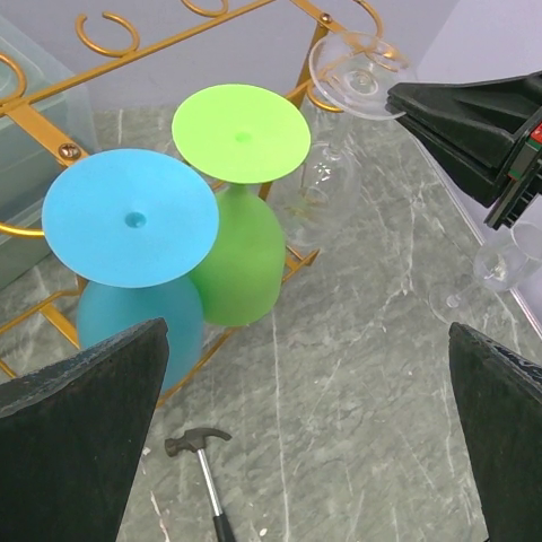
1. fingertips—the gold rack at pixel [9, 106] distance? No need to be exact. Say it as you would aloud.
eight inches
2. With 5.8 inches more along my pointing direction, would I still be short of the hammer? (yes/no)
no
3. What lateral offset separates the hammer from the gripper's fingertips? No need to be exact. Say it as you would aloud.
five inches to the left
